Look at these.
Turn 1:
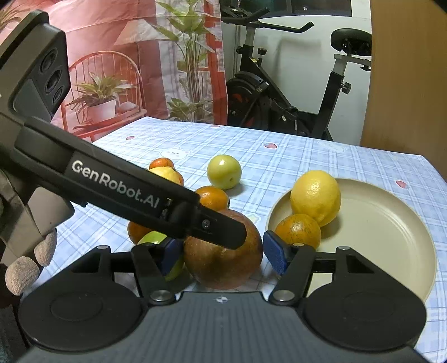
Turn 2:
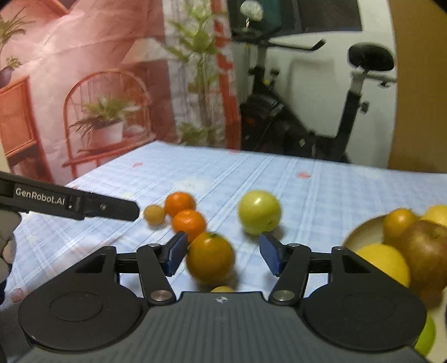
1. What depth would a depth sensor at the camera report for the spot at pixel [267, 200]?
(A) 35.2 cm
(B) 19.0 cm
(B)
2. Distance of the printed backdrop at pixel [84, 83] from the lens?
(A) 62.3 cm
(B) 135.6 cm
(A)
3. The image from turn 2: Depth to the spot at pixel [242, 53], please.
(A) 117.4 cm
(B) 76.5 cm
(A)
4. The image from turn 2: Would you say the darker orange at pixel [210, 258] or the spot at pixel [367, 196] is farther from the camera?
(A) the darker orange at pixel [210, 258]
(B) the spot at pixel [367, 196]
(B)
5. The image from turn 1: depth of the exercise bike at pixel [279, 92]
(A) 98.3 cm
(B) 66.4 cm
(A)
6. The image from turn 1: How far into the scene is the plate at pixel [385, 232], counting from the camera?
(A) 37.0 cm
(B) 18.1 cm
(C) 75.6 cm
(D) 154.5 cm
(B)
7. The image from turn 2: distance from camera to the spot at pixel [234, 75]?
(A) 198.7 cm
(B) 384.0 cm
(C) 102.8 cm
(C)
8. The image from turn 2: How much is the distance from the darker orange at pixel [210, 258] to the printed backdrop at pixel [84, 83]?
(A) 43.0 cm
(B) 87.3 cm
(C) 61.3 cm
(B)
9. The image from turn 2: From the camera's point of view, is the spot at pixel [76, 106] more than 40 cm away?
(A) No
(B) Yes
(B)
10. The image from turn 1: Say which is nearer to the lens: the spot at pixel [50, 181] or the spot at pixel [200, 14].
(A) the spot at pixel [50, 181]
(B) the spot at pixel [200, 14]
(A)
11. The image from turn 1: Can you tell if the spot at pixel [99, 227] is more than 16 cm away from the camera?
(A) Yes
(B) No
(A)
